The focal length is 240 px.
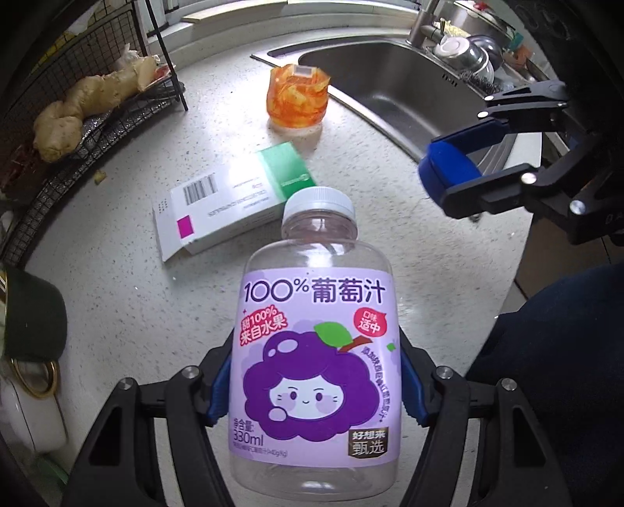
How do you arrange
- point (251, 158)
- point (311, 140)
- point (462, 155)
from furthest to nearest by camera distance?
point (311, 140) → point (251, 158) → point (462, 155)

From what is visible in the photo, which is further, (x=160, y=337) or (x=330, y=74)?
(x=330, y=74)

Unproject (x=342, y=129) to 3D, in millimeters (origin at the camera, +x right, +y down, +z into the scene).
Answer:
(30, -145, 232)

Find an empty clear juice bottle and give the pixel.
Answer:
[316,351]

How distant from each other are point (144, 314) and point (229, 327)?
7.6 cm

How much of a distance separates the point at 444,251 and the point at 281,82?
216 mm

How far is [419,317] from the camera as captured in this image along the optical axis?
0.587 feet

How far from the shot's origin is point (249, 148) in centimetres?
20.9

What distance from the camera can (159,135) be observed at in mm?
205

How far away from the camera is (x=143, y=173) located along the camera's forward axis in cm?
18.8

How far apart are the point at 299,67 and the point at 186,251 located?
20.8 centimetres

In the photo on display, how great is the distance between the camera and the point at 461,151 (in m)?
0.121

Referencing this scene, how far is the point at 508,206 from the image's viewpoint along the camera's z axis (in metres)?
0.081

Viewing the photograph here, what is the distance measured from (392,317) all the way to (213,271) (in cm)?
13.8

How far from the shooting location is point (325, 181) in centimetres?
20.6

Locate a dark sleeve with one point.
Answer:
(553, 370)

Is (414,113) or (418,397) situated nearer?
(418,397)

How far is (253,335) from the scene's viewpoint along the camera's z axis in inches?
3.03

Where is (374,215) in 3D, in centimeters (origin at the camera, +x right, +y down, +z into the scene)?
(5.2, -4.1, 20.2)
